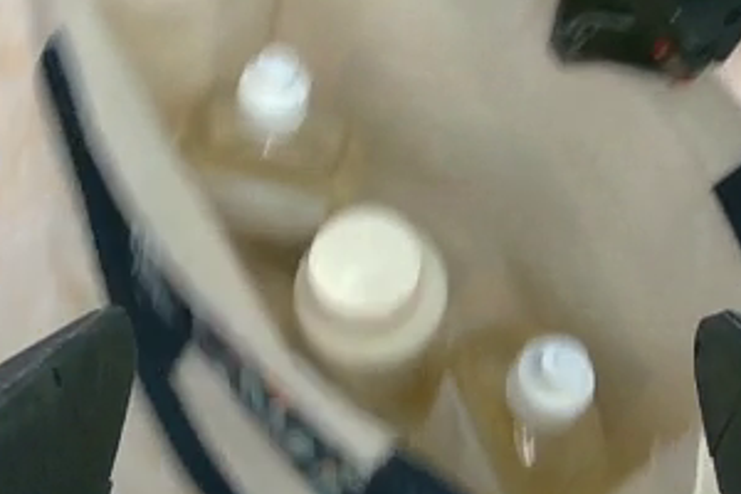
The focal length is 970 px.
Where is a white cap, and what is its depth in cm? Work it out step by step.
Location: (554, 371)
Endpoints: (550, 337), (550, 431)
Size in the image = 431 − 337 = 94 px
Actual size ≈ 3.6 cm
Distance from the camera = focal length × actual size / size in the image = 970 × 3.6 / 94 = 37.1 cm
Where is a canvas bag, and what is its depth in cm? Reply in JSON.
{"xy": [603, 198], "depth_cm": 43.8}
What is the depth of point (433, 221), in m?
0.526
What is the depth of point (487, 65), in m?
0.451
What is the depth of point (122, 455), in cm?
49.9
